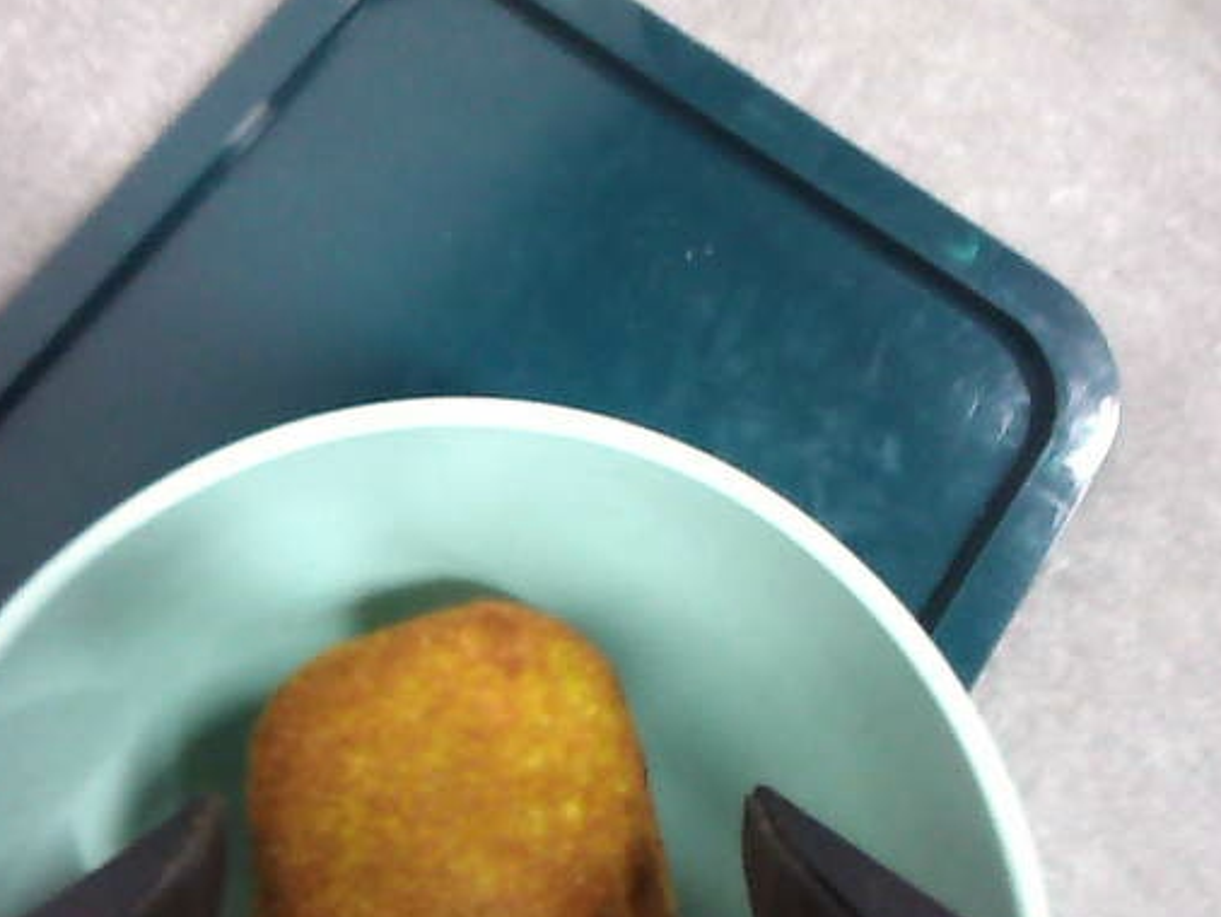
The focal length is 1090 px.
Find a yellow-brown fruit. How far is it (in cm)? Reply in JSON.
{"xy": [462, 882], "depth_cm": 11.8}
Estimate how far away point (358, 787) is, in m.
0.124
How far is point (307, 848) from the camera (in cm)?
12.3
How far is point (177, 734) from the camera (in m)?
0.153
